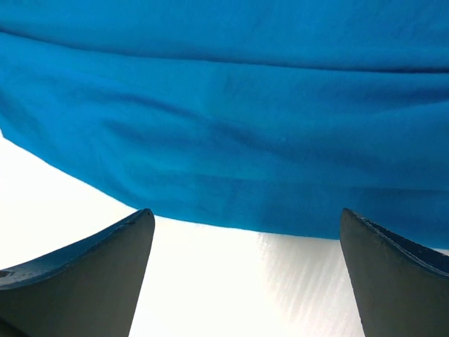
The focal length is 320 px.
How far would the fingers have to move in a straight line to touch the blue cloth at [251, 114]? -> 5.9cm
